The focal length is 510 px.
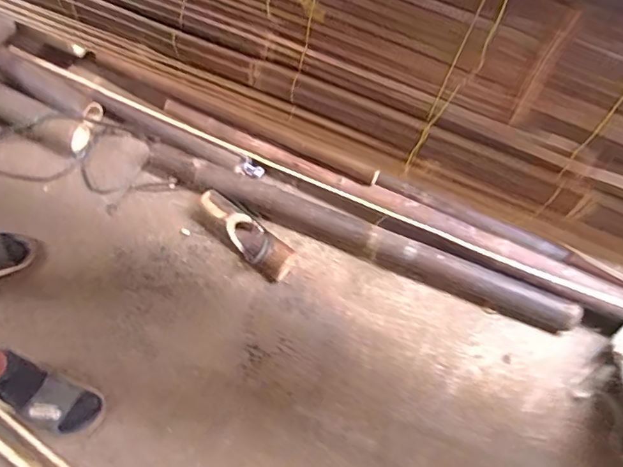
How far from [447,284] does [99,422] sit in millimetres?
848

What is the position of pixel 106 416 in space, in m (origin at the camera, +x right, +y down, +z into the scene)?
(-0.429, 0.384, 1.056)

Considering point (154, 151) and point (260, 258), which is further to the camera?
point (154, 151)

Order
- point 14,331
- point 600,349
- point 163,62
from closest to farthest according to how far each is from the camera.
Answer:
point 163,62 < point 14,331 < point 600,349

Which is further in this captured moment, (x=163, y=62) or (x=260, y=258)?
(x=260, y=258)

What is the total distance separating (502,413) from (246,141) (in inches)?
34.97

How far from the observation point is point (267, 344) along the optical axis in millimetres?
1179

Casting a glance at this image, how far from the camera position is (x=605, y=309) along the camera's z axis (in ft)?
3.866

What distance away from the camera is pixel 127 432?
104.8 centimetres

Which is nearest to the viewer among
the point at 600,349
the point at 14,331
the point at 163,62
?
the point at 163,62

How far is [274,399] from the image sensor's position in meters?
1.125

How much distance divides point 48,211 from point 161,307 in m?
0.393

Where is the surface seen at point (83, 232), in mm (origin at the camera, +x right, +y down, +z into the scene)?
(-570, -2, 1259)

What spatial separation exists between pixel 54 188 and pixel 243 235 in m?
0.510

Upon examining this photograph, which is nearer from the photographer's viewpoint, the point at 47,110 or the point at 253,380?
the point at 253,380

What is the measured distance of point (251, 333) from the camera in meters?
1.187

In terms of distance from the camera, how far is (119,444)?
3.380ft

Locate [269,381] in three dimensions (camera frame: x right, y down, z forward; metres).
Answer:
(-0.094, 0.331, 1.142)

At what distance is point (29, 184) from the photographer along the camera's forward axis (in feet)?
4.210

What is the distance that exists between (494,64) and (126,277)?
3.092 feet

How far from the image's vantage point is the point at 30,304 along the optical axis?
1.133 metres

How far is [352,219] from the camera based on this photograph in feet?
4.220

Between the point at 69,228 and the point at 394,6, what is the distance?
989 millimetres
